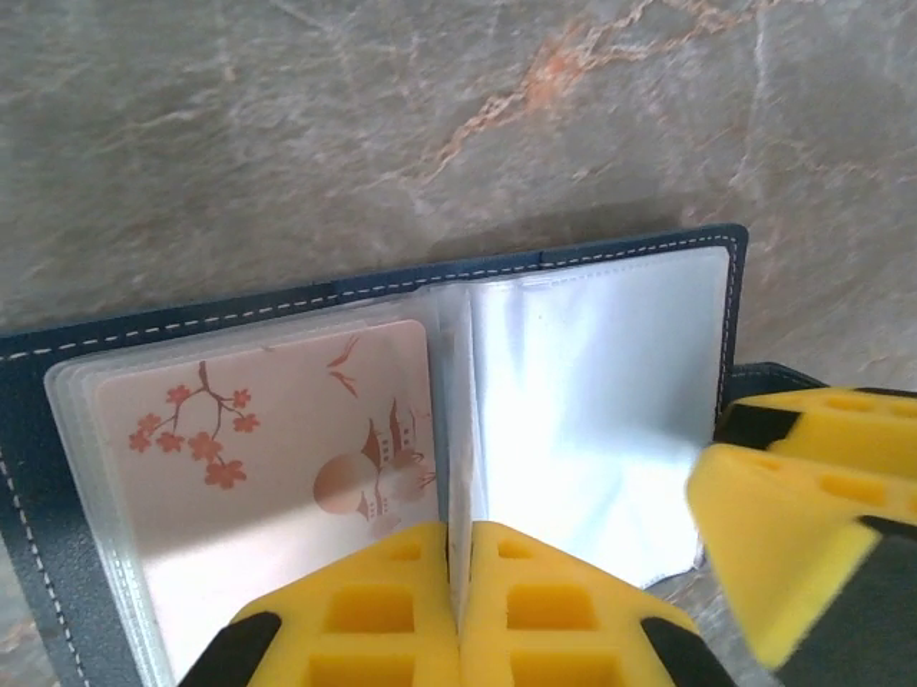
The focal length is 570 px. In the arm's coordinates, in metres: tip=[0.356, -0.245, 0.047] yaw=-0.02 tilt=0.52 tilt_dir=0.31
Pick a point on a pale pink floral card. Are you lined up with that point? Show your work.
Pale pink floral card: pixel (262, 461)
Going straight down, the gripper lands at: (396, 478)
Gap right in the picture ≈ -0.025 m
Gap up in the picture ≈ 0.010 m
Picture right, in the arm's axes = (cos(yaw), sin(yaw)) = (cos(-0.02), sin(-0.02)) = (1.000, -0.020)
Picture up, in the arm's axes = (-sin(yaw), cos(yaw)) = (0.020, 1.000)
Move = gap right · picture right + gap up · picture up = -0.025 · (1.000, -0.020) + 0.010 · (0.020, 1.000) = (-0.025, 0.011) m
Goal = tip + move = (0.356, -0.245) + (-0.025, 0.011) = (0.331, -0.234) m
Length of the move = √((-0.025)² + 0.011²) = 0.027 m
Lined up (within 0.02 m)? 0.027 ≥ 0.02, so no
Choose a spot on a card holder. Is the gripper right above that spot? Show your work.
Card holder: pixel (575, 337)
Going straight down, the gripper lands at: (396, 478)
Gap right in the picture ≈ 0.042 m
Gap up in the picture ≈ 0.026 m
Picture right, in the arm's axes = (cos(yaw), sin(yaw)) = (cos(-0.02), sin(-0.02)) = (1.000, -0.020)
Picture up, in the arm's axes = (-sin(yaw), cos(yaw)) = (0.020, 1.000)
Move = gap right · picture right + gap up · picture up = 0.042 · (1.000, -0.020) + 0.026 · (0.020, 1.000) = (0.043, 0.025) m
Goal = tip + move = (0.356, -0.245) + (0.043, 0.025) = (0.399, -0.220) m
Length of the move = √(0.043² + 0.025²) = 0.050 m
Lined up (within 0.02 m)? 0.050 ≥ 0.02, so no
